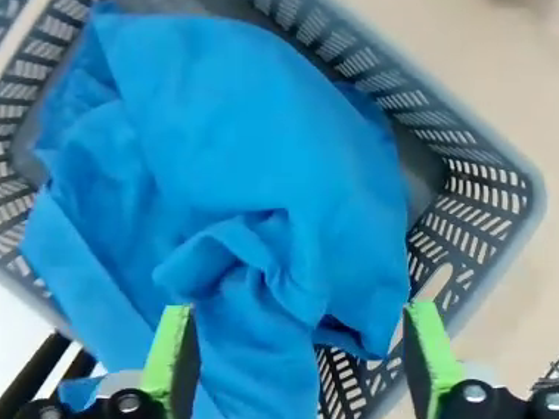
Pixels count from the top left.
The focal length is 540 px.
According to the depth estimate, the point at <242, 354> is 24.8 cm from the camera.
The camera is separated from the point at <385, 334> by 30.9 cm.
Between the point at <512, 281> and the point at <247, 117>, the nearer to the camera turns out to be the point at <247, 117>.
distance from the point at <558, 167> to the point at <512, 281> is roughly 10.1 cm
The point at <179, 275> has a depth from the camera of 26.1 cm.
